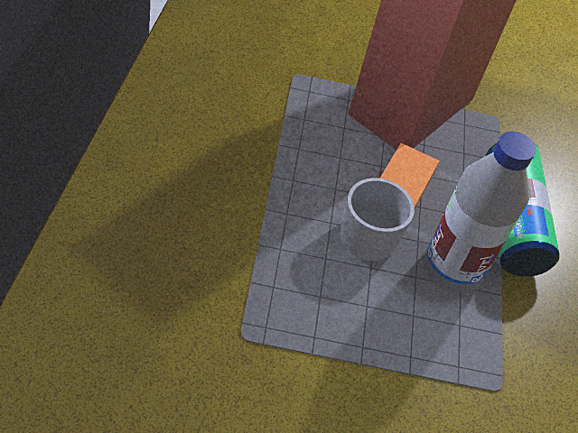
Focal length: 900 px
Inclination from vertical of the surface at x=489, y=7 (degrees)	0
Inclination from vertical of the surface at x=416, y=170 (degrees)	90
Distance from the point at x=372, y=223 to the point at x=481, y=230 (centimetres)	12.7
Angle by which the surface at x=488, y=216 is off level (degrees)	90
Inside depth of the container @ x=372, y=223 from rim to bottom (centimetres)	4.2
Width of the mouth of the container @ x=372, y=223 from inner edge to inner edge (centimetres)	5.4
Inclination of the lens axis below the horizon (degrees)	51
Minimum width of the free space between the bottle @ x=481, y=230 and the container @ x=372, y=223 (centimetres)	2.4
